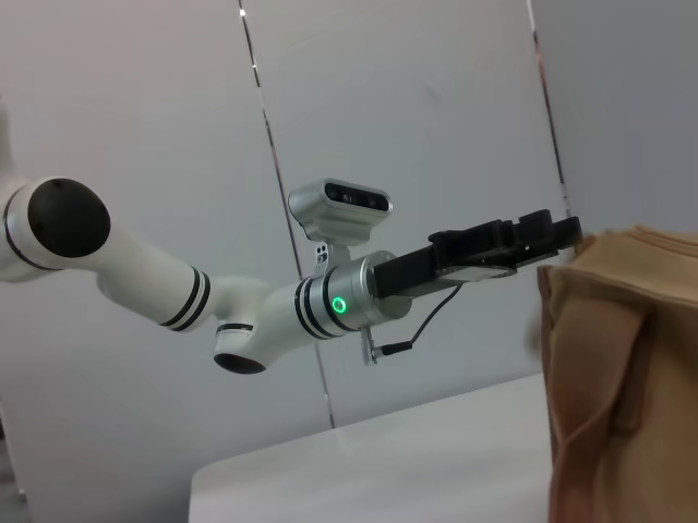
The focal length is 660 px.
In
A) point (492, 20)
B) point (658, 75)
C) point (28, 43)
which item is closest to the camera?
point (658, 75)

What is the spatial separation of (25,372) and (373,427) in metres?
0.44

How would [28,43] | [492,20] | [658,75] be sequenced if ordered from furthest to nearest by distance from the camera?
[492,20]
[28,43]
[658,75]

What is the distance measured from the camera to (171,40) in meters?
0.87

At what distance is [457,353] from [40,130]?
24.79 inches

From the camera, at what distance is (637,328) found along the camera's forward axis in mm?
319

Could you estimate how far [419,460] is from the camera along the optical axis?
2.342ft

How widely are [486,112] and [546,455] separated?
504 millimetres

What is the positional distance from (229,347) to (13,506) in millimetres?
580

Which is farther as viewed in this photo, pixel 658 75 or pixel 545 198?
pixel 545 198

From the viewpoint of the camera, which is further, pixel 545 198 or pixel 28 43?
pixel 545 198

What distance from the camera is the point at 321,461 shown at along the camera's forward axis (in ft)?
2.52

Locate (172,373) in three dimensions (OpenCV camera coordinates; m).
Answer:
(-0.240, 0.144, 0.868)

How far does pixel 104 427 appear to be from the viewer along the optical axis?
0.85 meters

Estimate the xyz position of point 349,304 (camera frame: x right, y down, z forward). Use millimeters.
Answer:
(-6, 34, 544)

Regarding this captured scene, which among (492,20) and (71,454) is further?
(492,20)

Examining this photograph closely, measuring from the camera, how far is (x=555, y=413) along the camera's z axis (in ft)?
1.15

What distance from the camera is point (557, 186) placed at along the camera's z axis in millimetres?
979

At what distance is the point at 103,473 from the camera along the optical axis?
85.2cm

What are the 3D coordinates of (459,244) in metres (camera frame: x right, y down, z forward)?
(0.074, -0.013, 0.475)

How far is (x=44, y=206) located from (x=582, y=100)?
27.38 inches

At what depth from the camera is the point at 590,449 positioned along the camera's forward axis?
33.6cm

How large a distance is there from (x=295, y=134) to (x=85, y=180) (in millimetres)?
276
